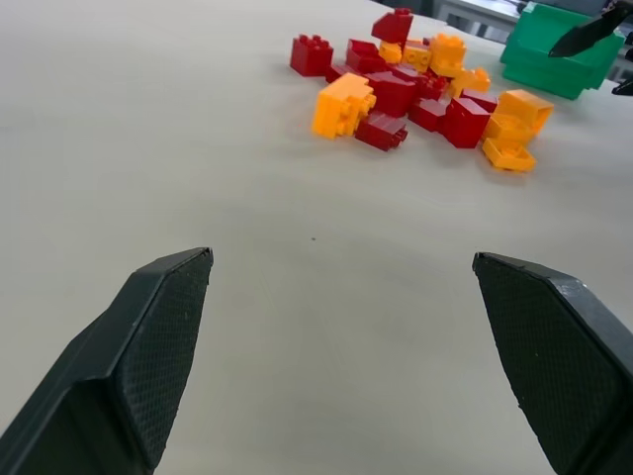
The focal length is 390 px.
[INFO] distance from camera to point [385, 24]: 0.435 meters
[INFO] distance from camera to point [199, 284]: 0.092 meters
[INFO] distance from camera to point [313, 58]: 0.403 meters
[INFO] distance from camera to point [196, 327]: 0.089 meters
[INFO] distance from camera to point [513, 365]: 0.083 meters
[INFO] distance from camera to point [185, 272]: 0.083 meters
